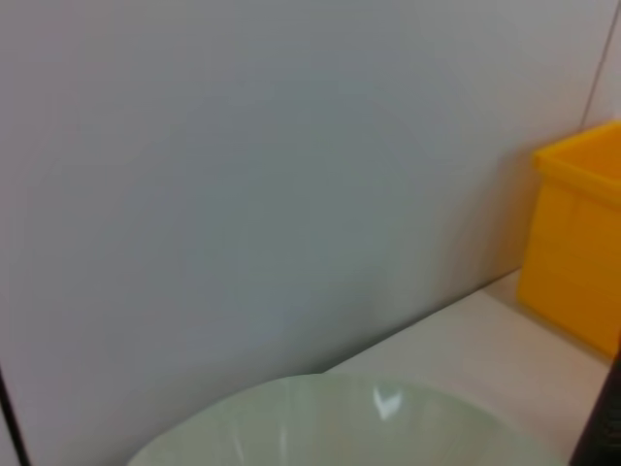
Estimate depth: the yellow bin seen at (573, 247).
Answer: About 37.8 cm.
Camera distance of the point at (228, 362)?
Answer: About 32.3 cm from the camera.
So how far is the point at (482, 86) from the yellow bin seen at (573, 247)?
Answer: approx 12.1 cm
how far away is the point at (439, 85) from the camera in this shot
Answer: It's 31.9 cm away.
